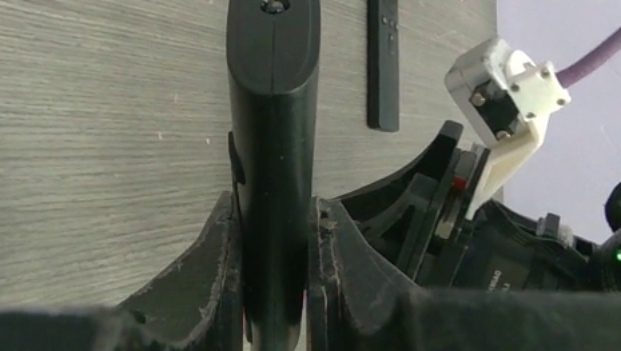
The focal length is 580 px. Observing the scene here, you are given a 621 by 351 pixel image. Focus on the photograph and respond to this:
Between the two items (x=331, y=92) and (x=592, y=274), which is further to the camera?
(x=331, y=92)

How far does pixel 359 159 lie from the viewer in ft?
1.523

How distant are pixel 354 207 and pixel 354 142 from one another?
0.108 metres

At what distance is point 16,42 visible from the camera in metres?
0.223

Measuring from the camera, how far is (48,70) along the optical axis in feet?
0.772

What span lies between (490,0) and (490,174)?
595 mm

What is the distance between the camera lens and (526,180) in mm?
828

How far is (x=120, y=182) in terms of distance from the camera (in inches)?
10.50

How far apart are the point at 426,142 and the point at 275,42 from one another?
512 mm

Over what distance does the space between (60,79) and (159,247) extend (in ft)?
0.312

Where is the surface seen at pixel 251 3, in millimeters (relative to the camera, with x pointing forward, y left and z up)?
(87, 9, 27)

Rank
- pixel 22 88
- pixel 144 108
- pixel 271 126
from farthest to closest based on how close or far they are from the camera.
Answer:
pixel 144 108
pixel 22 88
pixel 271 126

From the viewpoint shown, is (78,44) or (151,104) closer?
(78,44)

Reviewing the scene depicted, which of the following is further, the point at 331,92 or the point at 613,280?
the point at 331,92

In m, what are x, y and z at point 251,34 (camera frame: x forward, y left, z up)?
(0.084, 0.009, 0.021)

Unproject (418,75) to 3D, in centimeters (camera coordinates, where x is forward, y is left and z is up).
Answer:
(56.6, -10.6, 9.9)

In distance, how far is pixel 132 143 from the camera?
0.272 meters

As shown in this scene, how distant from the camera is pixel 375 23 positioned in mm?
471

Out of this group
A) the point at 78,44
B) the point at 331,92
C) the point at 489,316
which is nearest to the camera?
the point at 489,316

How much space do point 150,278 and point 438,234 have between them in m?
0.139

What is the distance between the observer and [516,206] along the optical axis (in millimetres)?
837

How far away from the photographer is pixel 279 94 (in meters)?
0.079
